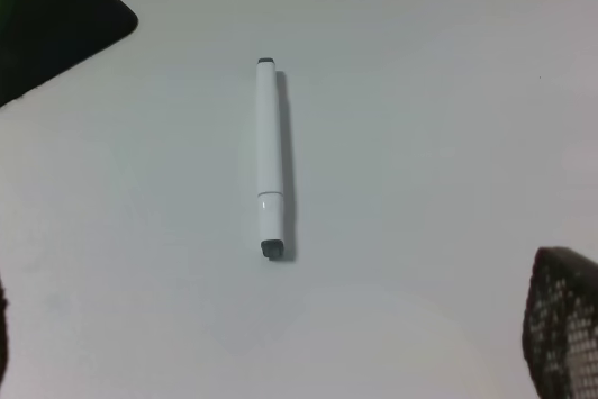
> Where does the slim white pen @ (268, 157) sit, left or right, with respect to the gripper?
Right.
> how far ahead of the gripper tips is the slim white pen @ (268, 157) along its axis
About 29.5 cm.
